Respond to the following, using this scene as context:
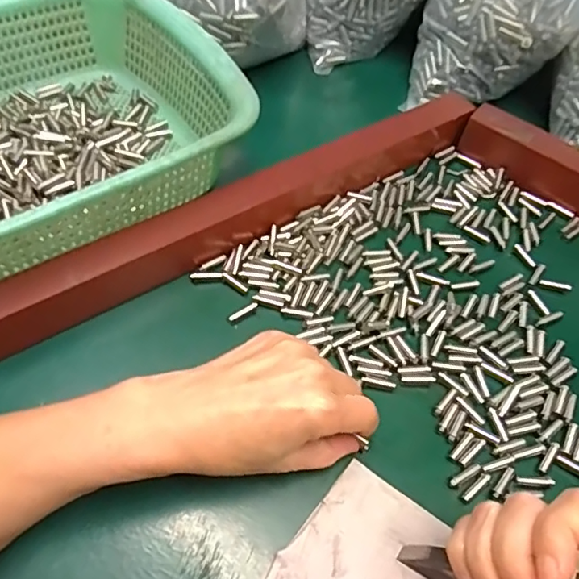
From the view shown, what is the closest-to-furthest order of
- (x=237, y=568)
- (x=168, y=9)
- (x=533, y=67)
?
(x=237, y=568) < (x=168, y=9) < (x=533, y=67)

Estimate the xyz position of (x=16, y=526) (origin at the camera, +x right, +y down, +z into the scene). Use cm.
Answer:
(-12.8, 11.1, 25.0)

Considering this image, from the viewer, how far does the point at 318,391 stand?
255 millimetres

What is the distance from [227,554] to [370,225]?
24.4 centimetres

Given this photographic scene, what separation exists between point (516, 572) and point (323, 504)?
104 mm

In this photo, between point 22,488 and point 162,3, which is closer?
point 22,488

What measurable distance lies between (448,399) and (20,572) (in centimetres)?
24.9

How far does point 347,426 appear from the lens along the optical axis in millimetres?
267

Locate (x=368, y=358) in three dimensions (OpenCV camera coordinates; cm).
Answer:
(5.0, 4.4, 34.5)

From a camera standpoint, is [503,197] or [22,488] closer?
[22,488]

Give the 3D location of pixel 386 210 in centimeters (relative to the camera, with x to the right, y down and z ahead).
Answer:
(7.3, -6.0, 41.9)

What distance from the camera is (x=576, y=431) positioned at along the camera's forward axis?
32.6 cm

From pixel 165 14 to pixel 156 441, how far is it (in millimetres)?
321

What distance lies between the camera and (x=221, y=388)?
0.863ft

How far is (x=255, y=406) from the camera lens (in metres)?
0.254

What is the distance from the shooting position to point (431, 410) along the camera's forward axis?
330 mm

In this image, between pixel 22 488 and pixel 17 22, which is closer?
pixel 22 488

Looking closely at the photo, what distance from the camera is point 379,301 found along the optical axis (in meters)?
0.370

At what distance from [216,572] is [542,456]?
19.4 centimetres

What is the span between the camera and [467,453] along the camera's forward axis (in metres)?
0.314

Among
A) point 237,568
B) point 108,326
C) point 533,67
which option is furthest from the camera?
point 533,67

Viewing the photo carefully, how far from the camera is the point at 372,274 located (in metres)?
0.382

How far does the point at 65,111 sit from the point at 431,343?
32.4cm
